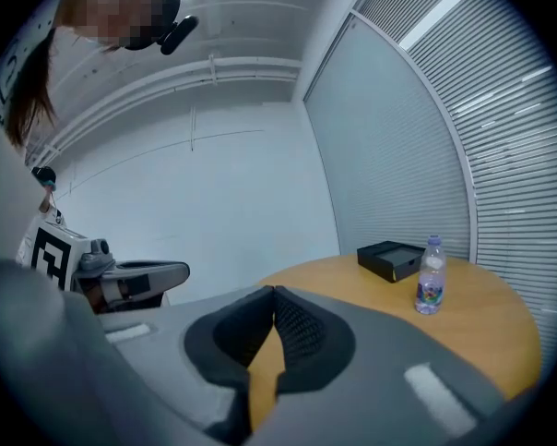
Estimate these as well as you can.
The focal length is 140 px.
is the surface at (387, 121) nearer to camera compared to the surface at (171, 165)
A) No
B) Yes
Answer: B
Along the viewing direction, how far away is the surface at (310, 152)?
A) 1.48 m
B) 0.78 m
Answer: A
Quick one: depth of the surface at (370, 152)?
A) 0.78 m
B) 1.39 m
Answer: A
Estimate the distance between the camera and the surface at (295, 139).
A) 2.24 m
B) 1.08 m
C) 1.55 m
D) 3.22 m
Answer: C
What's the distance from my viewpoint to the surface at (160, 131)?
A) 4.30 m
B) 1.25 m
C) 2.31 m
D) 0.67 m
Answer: B
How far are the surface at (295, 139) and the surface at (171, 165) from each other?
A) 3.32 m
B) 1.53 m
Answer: B
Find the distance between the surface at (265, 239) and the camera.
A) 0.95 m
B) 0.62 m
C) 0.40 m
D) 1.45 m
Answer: D
